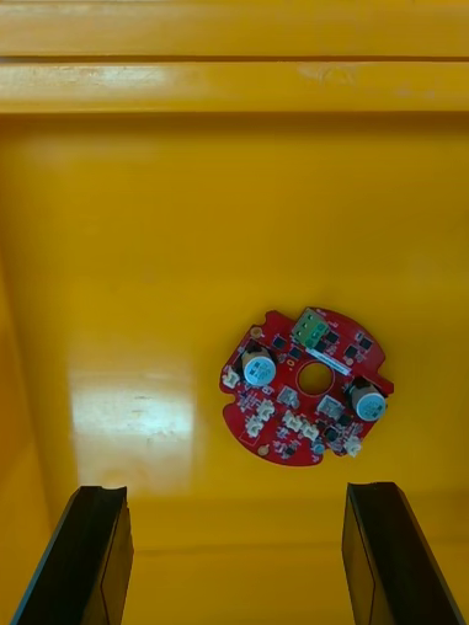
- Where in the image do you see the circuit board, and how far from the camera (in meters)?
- (x=305, y=386), 0.266 m
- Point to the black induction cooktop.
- I don't see the black induction cooktop anywhere in the frame.
